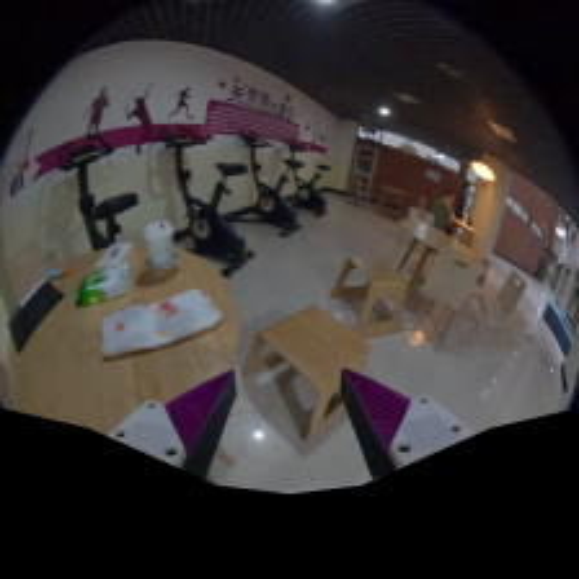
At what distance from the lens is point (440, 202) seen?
3.426m

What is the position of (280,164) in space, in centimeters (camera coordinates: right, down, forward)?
(-19.0, -254.6, 413.6)

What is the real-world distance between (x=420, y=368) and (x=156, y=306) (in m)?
1.818

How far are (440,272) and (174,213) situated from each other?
9.487 ft

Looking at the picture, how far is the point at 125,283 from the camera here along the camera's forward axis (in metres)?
0.517

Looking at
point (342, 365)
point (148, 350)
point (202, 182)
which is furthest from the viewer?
point (202, 182)

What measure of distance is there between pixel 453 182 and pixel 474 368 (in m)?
6.069

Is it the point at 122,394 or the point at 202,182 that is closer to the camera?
the point at 122,394

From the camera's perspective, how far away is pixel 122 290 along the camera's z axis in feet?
1.675

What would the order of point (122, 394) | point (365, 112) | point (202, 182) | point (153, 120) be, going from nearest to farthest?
point (122, 394) < point (153, 120) < point (202, 182) < point (365, 112)

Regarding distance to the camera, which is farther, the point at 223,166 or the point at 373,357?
the point at 223,166

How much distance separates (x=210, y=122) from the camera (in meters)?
2.224

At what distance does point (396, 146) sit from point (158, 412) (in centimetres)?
768.2

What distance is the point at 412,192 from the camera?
5758 mm

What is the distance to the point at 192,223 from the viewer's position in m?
2.106

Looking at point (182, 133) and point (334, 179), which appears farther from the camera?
point (334, 179)

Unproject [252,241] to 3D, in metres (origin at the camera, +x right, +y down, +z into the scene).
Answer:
(-0.495, -0.617, 2.903)

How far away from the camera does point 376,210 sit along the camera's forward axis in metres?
5.825

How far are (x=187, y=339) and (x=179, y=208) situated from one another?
2.605m

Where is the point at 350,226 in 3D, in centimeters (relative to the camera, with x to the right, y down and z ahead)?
(115.3, -119.2, 410.5)

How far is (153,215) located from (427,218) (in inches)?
141.16

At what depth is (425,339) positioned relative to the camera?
1.797 m

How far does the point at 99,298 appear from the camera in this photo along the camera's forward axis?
0.469 metres
